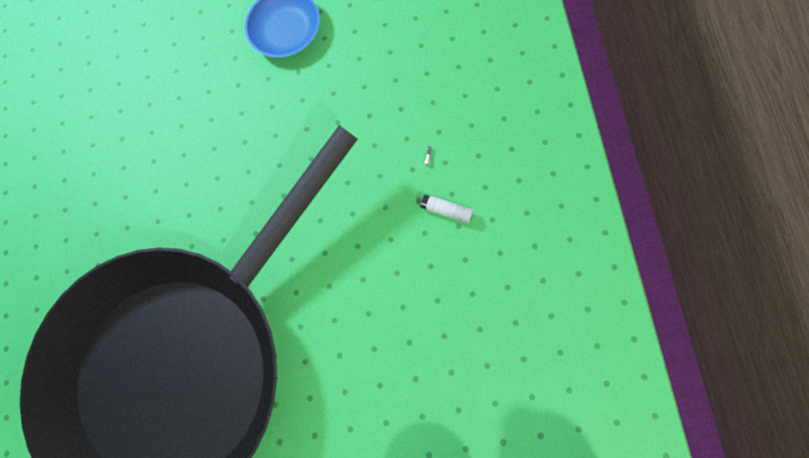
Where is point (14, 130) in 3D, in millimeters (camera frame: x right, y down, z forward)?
(-431, -109, 643)

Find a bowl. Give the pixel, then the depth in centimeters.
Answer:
(281, 26), 63.3 centimeters

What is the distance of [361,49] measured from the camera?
0.621 metres

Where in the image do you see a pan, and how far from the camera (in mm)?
(163,349), 563 mm

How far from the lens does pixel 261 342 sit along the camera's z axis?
54.3 centimetres

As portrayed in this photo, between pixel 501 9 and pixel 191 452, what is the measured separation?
0.538 metres

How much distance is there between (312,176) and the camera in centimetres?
52.2

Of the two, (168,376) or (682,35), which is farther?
(682,35)

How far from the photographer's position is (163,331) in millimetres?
567

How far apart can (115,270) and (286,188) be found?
179mm

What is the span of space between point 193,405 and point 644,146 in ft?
3.238

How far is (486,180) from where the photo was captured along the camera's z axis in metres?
0.572

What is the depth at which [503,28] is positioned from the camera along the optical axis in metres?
0.609

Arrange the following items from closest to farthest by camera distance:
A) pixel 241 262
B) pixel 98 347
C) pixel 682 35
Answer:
pixel 241 262, pixel 98 347, pixel 682 35

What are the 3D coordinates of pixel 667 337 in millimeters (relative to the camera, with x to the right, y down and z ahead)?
(516, 213, 1140)

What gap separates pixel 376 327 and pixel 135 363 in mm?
237

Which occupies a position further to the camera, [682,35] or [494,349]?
[682,35]

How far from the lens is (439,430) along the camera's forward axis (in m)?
0.523

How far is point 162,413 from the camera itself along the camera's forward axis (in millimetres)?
548
